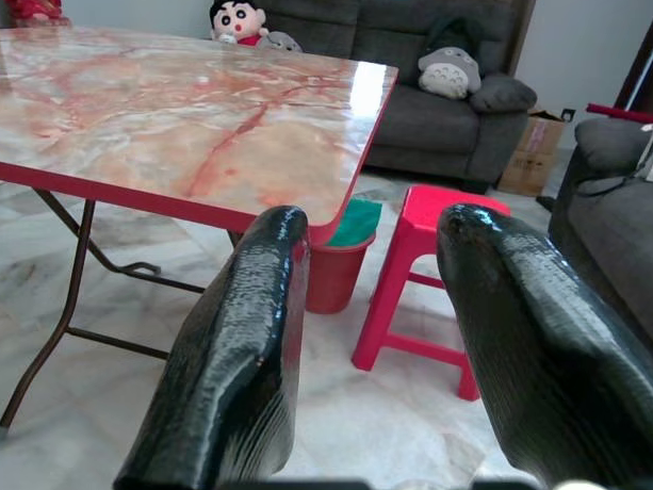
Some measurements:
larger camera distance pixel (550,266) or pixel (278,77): Pixel (278,77).
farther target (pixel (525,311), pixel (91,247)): Pixel (91,247).
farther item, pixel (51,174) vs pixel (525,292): Pixel (51,174).
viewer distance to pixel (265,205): 34.0 centimetres.
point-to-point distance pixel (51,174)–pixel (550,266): 38.7 centimetres.
